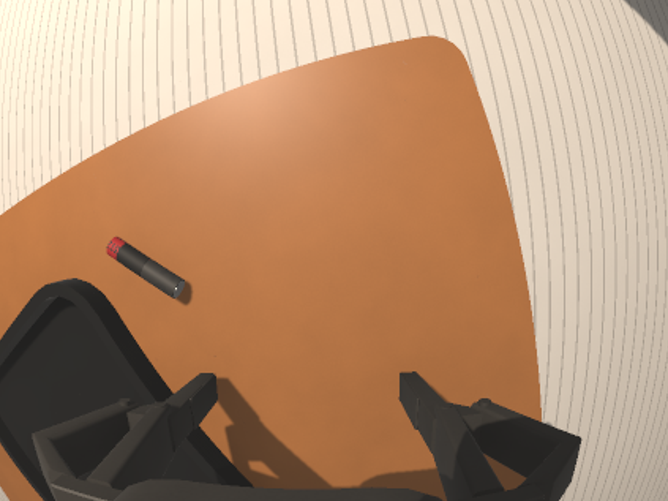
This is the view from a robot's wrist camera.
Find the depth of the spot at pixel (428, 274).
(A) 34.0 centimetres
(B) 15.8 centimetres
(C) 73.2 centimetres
(B)
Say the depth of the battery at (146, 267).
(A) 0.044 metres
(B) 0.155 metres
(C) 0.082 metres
(B)
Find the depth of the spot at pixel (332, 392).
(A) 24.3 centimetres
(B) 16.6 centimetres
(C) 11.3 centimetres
(B)
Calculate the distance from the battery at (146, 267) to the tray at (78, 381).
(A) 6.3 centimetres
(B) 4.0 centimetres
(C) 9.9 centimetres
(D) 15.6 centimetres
(C)
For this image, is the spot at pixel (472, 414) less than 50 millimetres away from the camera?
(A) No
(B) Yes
(A)
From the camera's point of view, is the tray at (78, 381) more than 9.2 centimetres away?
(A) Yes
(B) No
(A)
